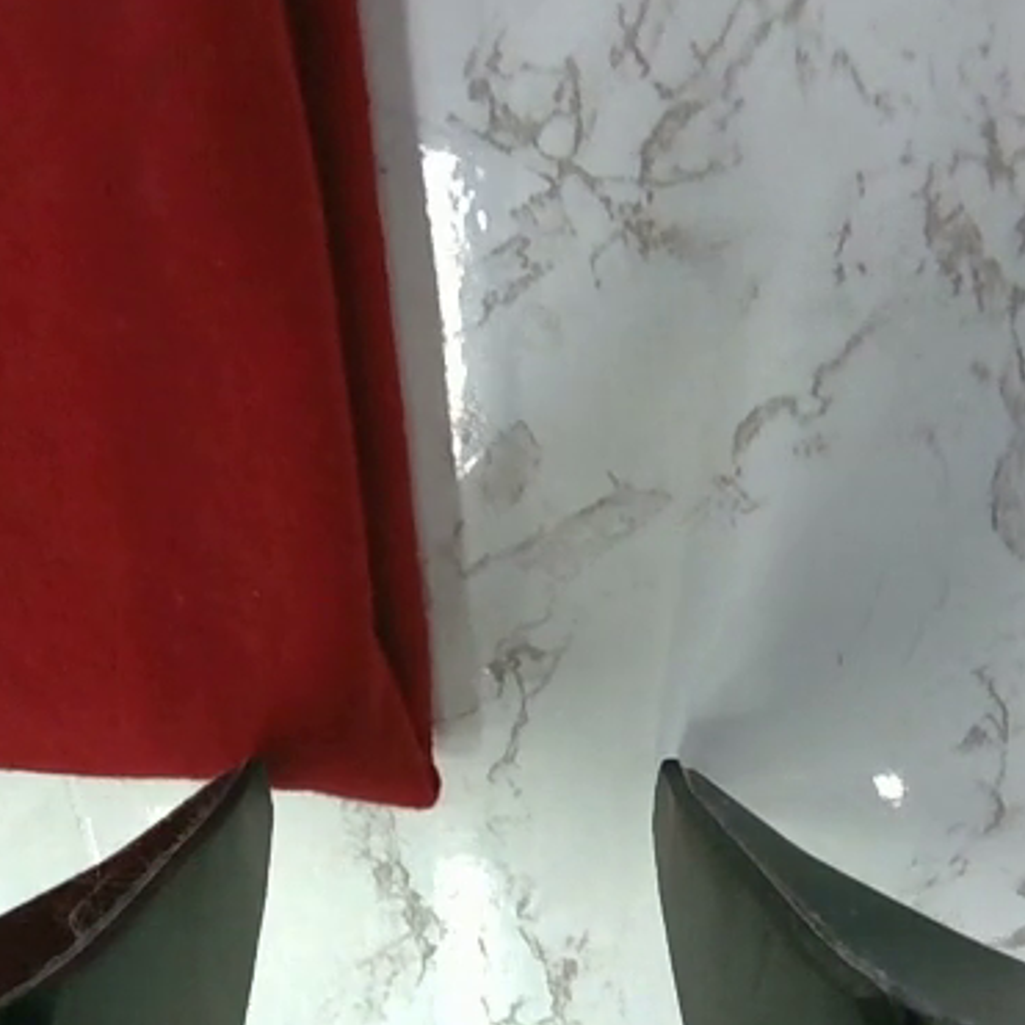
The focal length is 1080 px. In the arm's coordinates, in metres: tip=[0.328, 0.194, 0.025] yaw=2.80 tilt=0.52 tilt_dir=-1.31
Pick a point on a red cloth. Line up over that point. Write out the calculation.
Red cloth: pixel (1, 418)
Spot straight below the gripper: (488, 744)
Offset right in the picture ≈ -0.070 m
Offset up in the picture ≈ 0.046 m
Picture right, in the arm's axes = (cos(yaw), sin(yaw)) = (cos(2.80), sin(2.80)) = (-0.942, 0.335)
Picture up, in the arm's axes = (-sin(yaw), cos(yaw)) = (-0.335, -0.942)
Move = offset right * picture right + offset up * picture up = -0.070 * (-0.942, 0.335) + 0.046 * (-0.335, -0.942) = (0.051, -0.067) m
Goal = tip + move = (0.328, 0.194) + (0.051, -0.067) = (0.379, 0.127) m
Distance to move = sqrt(0.051^2 + (-0.067)^2) = 0.084 m
Lined up to begin with (within 0.02 m)? 0.084 >= 0.02, so no
